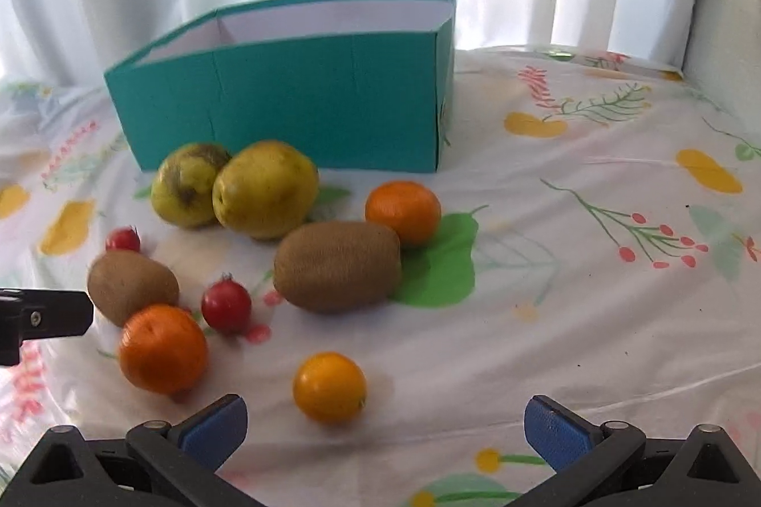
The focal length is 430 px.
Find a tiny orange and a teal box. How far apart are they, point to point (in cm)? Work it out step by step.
Tiny orange: at (328, 385), depth ≈ 17.4 cm
Teal box: at (344, 76), depth ≈ 25.7 cm
Gap in the image plane ≈ 18.4 cm
Depth gap = 25.7 − 17.4 = 8.3 cm
Straight-line distance = √(gap in the image plane² + depth gap²) = √(18.4² + 8.3²) = 20.2 cm
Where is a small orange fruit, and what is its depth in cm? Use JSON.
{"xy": [164, 346], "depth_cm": 18.0}
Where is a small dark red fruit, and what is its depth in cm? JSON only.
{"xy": [227, 302], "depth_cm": 21.2}
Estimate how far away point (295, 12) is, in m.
0.397
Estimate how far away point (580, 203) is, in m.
0.279
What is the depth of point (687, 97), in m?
0.422
